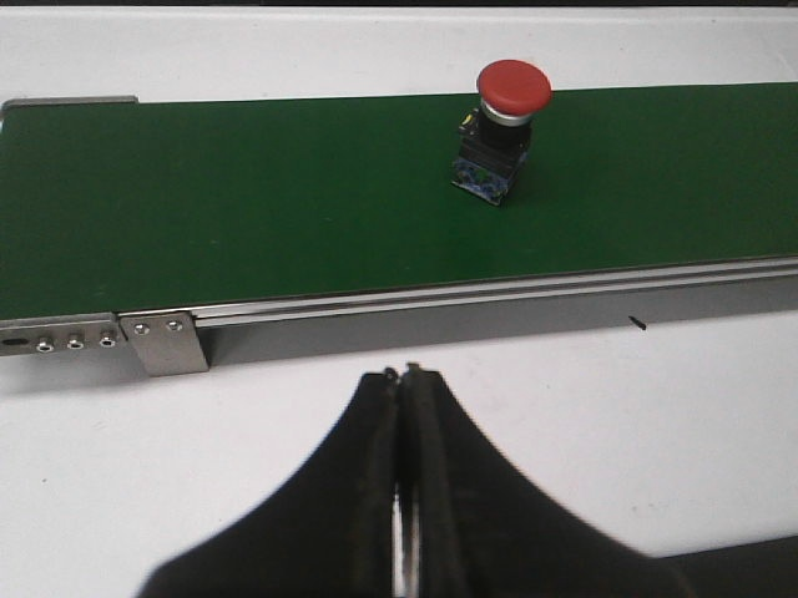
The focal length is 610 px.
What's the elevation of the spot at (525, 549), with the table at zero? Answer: Measured up from the table, the spot at (525, 549) is at 27.6 centimeters.
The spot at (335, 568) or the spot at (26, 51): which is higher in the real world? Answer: The one that's higher is the spot at (335, 568).
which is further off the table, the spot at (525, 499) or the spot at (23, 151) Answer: Of the spot at (525, 499) and the spot at (23, 151), the spot at (525, 499) is higher.
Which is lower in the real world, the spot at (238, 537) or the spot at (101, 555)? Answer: The one that's lower is the spot at (101, 555).
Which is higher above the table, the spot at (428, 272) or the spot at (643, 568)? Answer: The one that's higher is the spot at (643, 568).
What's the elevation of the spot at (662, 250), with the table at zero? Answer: Measured up from the table, the spot at (662, 250) is at 7.0 centimeters.
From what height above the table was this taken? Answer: The camera is 34.3 centimeters above the table.
